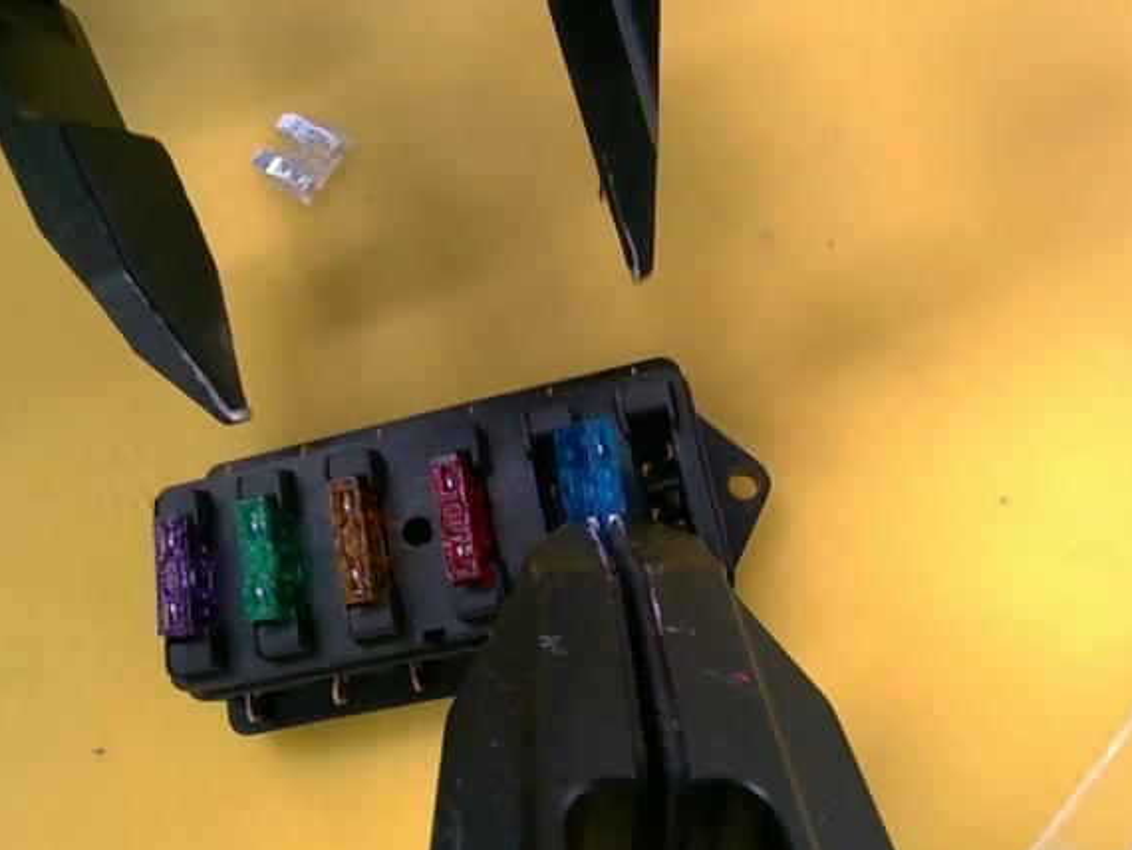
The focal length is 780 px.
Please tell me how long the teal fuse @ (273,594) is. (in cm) 1.9
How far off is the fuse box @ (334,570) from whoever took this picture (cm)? 12.4
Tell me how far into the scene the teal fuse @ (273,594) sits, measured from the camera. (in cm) 11.8
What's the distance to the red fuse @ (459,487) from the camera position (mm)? 119
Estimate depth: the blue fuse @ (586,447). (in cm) 11.7
